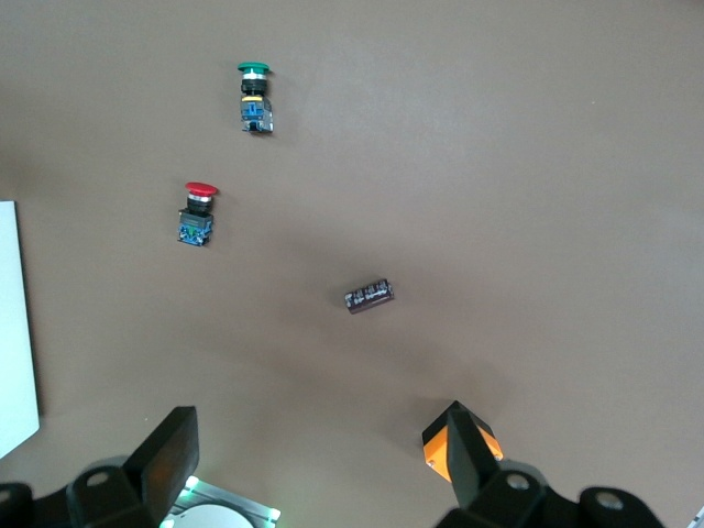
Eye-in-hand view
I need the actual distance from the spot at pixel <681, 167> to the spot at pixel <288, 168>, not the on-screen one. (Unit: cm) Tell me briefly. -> I get 49.5 cm.
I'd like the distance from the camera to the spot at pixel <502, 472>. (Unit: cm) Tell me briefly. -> 10.9 cm.
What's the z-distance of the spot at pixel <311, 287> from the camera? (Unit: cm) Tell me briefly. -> Around 58.9 cm.
